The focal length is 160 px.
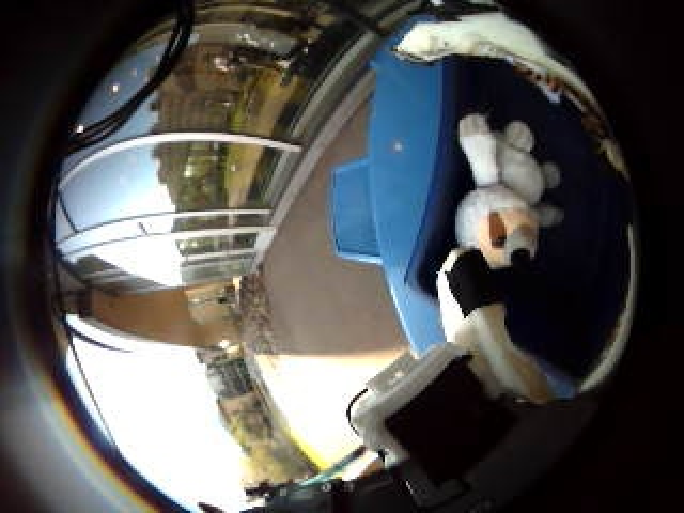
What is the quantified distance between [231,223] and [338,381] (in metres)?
2.73

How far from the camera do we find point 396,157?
0.781ft

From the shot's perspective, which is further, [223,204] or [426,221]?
[223,204]

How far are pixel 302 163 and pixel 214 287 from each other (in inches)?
214.65

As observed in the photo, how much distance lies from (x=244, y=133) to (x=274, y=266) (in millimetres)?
2378

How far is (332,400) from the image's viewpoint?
6.770 ft

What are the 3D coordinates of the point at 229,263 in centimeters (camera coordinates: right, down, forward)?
(-245.4, 25.7, 315.3)

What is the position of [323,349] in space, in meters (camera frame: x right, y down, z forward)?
(-0.234, 1.317, 1.997)

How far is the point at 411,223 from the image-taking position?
239 millimetres

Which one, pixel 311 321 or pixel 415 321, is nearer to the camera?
pixel 415 321

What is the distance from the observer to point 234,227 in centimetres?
216.1

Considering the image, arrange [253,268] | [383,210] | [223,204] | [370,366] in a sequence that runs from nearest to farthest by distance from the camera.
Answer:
[383,210] → [370,366] → [223,204] → [253,268]

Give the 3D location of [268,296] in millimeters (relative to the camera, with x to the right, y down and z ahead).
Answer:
(-1755, 1055, 3654)

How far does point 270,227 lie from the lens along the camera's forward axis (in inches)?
96.34

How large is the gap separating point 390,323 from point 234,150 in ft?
6.76

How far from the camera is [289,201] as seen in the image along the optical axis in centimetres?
205.0

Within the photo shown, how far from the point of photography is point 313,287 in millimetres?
1988

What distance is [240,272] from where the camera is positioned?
370.4 cm

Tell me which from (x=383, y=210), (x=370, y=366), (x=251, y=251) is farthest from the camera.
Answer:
(x=251, y=251)

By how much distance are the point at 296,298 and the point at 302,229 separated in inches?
43.16

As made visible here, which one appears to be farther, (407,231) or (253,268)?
(253,268)

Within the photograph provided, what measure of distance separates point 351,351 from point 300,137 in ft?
7.45

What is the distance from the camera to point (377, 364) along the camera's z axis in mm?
1313
